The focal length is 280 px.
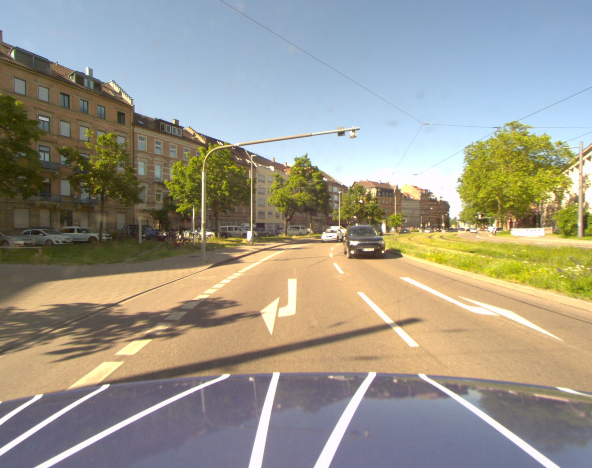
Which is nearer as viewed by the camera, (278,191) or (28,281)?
(28,281)

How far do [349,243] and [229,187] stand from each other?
698 inches

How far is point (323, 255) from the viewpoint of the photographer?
17727 mm

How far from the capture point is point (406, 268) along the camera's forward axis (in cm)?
1166

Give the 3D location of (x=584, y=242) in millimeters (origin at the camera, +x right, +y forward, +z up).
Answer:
(23114, 24678, -628)

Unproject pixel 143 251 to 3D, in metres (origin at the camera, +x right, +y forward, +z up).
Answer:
(-10.25, 18.29, -1.19)

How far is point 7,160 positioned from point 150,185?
971 inches

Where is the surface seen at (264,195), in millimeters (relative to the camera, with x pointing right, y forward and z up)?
(-7383, 63675, 8624)

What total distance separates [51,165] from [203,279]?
1256 inches

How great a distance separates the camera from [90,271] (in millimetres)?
10166

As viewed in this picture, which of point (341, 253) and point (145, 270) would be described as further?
point (341, 253)

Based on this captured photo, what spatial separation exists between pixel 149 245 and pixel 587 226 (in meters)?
39.4

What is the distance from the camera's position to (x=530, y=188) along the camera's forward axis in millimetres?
42729

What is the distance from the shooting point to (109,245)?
2160 cm

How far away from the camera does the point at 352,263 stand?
537 inches

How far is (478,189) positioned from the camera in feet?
159

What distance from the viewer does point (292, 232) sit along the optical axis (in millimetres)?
51828

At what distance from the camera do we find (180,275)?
413 inches

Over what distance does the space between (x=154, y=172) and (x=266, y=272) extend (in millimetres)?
37087

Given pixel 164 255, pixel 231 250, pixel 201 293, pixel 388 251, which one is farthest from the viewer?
pixel 231 250

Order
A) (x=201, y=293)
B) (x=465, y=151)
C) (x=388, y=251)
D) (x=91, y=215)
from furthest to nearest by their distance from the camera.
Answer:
(x=465, y=151) > (x=91, y=215) > (x=388, y=251) > (x=201, y=293)

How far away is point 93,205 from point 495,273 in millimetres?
39019

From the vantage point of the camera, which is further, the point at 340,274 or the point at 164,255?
the point at 164,255
